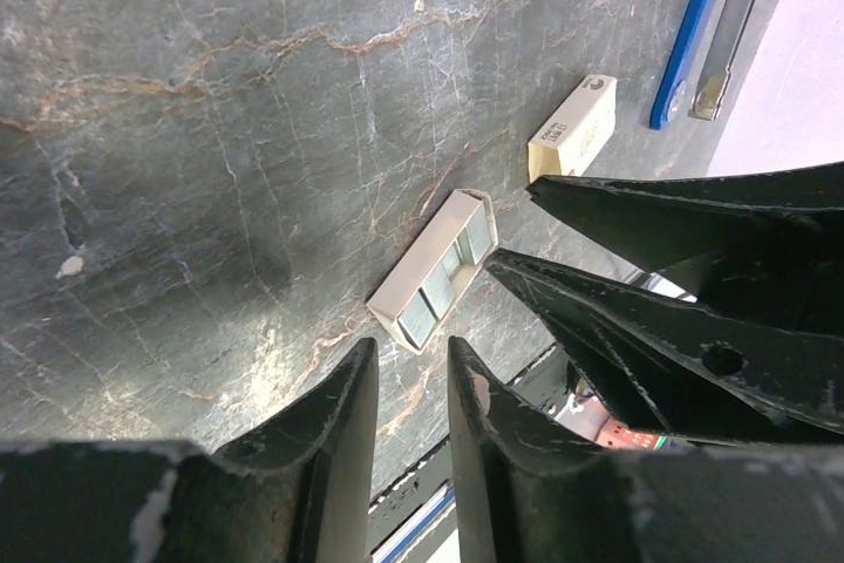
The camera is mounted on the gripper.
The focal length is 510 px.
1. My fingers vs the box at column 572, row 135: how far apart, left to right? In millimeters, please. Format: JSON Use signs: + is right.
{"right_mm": 69}
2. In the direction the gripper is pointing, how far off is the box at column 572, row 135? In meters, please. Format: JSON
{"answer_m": 0.10}
